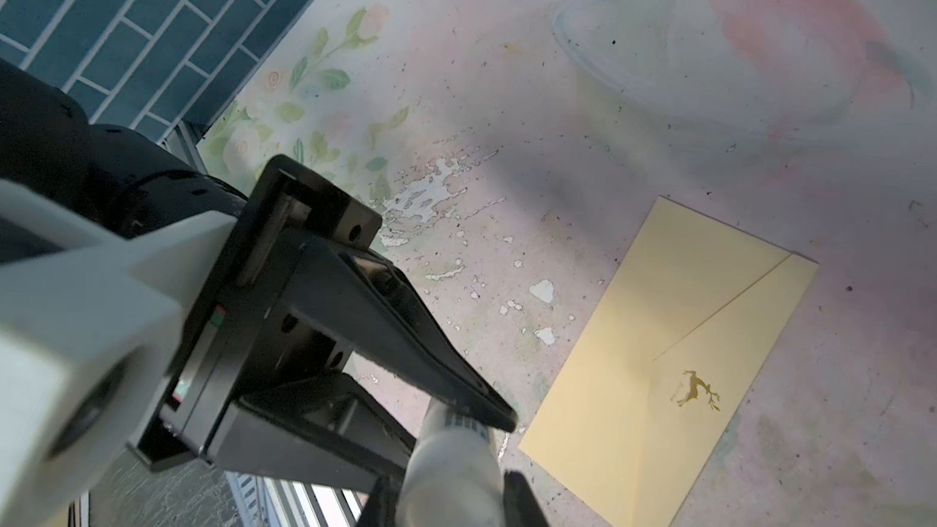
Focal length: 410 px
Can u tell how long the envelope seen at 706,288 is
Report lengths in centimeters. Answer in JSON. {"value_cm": 22.2}
